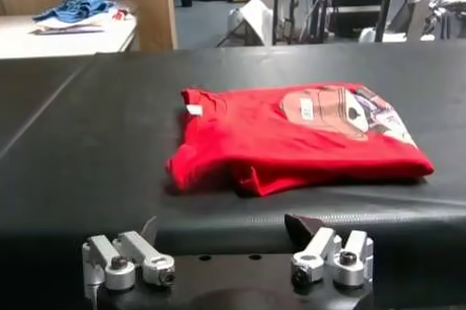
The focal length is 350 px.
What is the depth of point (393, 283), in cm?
30.8
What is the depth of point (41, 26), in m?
0.986
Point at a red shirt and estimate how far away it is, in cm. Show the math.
Pixel: (294, 136)
Edge pixels: (183, 144), (408, 135)
Span in the image = √((408 - 183)² + (144 - 135)²) = 225 px
Real span ≈ 25.7 cm
Depth = focal length × real span / span in the image = 350 × 25.7 / 225 = 40.0 cm
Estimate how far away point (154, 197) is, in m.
0.347
